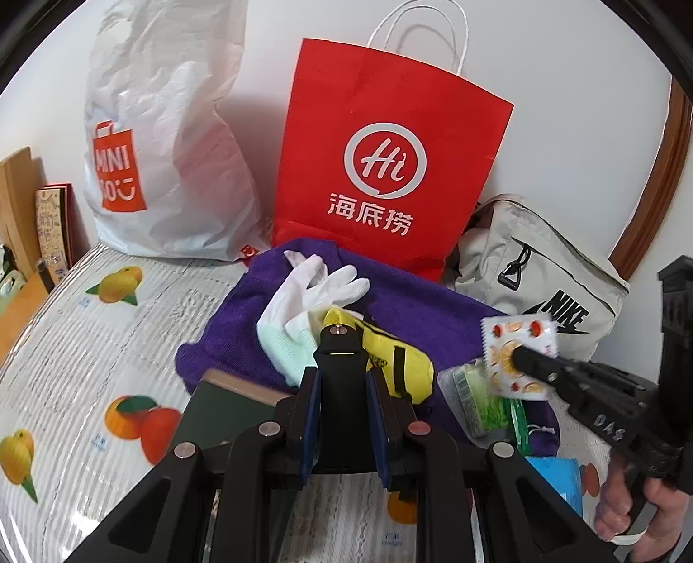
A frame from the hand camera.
Comparing the spot at (336,463) and the spot at (152,334), the more distant object is the spot at (152,334).
Depth-wise, of the spot at (469,321) and the spot at (265,527), the nearer is the spot at (265,527).
The distance of the spot at (265,527) from the spot at (469,321) is about 14 inches.
Measured in 3D, the distance from the spot at (336,463) to the spot at (152,334) is 9 inches.
